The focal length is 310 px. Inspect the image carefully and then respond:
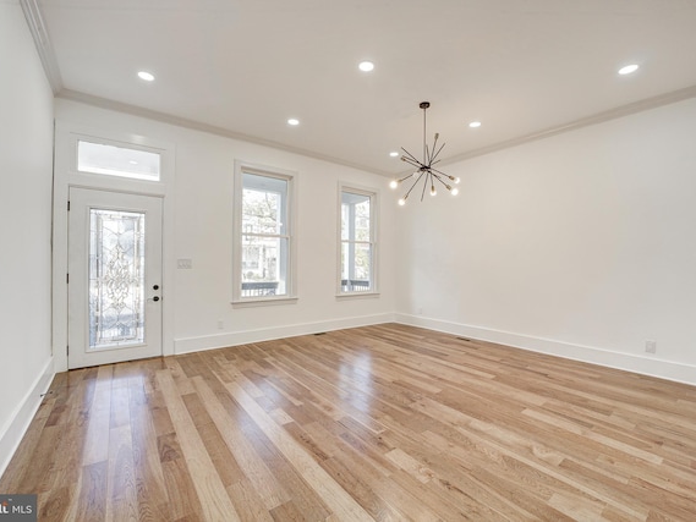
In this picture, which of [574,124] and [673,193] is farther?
[574,124]

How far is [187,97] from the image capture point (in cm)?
354

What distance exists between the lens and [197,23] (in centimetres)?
246

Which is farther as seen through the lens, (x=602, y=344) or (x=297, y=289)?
(x=297, y=289)

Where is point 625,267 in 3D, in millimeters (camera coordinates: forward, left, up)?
(3732, -3328, -74)

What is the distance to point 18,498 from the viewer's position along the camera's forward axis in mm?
1524

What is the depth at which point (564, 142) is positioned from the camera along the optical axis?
4220 millimetres

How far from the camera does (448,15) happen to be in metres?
2.39

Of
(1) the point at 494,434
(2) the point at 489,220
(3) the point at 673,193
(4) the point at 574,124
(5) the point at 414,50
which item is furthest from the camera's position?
(2) the point at 489,220

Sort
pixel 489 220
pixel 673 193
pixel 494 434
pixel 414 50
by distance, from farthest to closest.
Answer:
pixel 489 220 > pixel 673 193 > pixel 414 50 > pixel 494 434

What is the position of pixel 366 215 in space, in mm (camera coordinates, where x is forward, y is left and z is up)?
(6495, -374, 958)

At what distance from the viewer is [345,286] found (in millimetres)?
6215

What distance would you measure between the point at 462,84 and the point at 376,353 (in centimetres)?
340

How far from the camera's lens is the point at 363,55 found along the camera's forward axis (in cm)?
283

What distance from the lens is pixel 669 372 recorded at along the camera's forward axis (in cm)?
342

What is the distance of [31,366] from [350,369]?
2.88m

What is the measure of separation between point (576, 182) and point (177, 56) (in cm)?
487

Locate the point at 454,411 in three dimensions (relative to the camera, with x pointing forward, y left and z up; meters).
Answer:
(2.60, -0.89, -1.27)

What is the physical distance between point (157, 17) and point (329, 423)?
3465mm

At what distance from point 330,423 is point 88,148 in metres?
4.09

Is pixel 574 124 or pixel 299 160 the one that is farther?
pixel 299 160

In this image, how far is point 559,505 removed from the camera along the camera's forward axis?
62.6 inches

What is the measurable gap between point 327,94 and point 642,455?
4117mm
